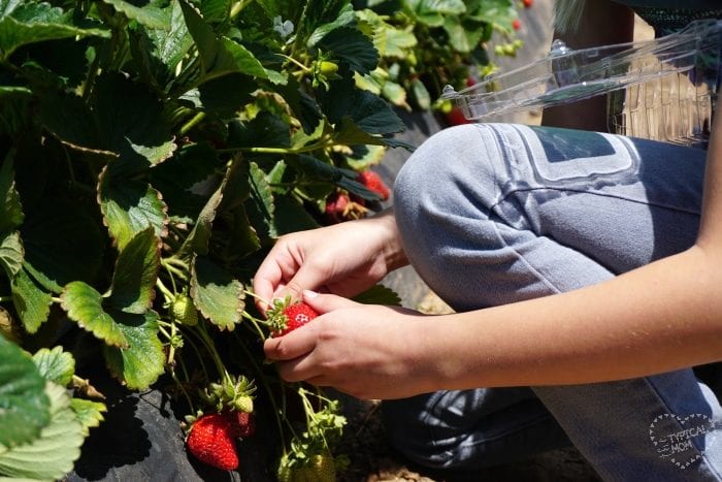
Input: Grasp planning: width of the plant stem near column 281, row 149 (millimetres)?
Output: ~5 mm
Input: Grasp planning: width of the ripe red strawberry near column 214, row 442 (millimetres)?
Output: ~38 mm
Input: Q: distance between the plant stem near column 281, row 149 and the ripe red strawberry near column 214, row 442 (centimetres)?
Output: ~28.6 cm
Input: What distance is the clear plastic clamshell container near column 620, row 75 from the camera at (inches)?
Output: ~52.2 in
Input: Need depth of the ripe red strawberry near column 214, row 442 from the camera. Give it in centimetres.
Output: ~125.7 cm
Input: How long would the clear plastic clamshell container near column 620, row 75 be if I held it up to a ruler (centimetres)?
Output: ~23.1 cm
